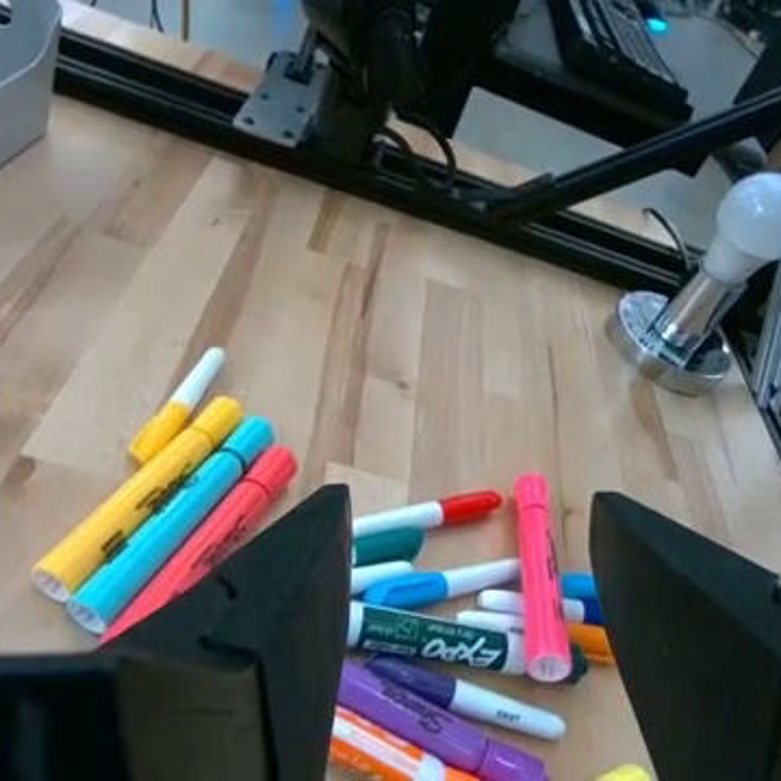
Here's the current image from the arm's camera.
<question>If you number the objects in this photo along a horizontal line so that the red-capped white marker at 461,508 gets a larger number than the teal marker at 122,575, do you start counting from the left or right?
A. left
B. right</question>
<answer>A. left</answer>
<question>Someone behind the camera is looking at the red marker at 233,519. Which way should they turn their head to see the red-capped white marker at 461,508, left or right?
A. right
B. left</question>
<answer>A. right</answer>
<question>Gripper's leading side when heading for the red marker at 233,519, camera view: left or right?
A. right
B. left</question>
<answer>B. left</answer>
